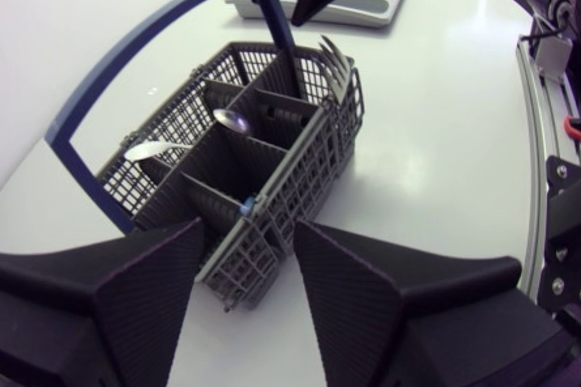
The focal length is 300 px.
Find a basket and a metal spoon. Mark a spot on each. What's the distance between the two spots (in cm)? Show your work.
Basket: pixel (251, 182), depth ≈ 29.1 cm
Metal spoon: pixel (230, 119), depth ≈ 23.9 cm
Difference in the image plane ≈ 5.9 cm
Depth difference = 29.1 − 23.9 = 5.2 cm
Straight-line distance = √(difference in the image plane² + depth difference²) = √(5.9² + 5.2²) = 7.9 cm
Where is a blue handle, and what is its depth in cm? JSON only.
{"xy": [123, 51], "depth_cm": 14.8}
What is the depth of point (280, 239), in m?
0.224
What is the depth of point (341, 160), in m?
0.282
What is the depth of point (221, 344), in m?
0.228
